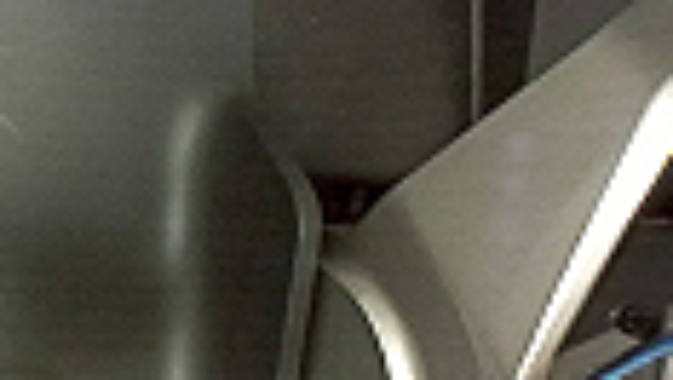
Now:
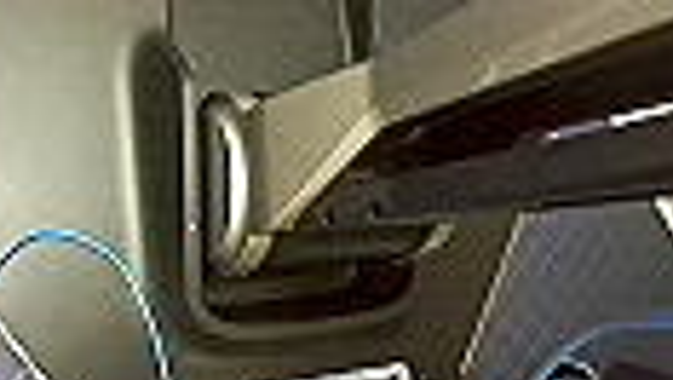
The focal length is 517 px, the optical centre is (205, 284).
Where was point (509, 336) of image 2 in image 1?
hidden
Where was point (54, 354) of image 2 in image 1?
out of view
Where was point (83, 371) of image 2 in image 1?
out of view
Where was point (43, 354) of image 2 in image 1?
out of view
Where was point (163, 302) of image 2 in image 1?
out of view
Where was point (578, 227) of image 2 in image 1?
hidden
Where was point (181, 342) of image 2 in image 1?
out of view
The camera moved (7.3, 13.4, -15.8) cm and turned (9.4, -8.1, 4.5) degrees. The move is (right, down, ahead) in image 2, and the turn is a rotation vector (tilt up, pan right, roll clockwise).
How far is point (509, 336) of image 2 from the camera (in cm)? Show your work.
In image 1: hidden, so can't triangulate
Estimated depth ~ 97.8 cm
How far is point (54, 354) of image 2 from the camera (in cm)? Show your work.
In image 1: out of view, so can't triangulate
Estimated depth ~ 35.0 cm
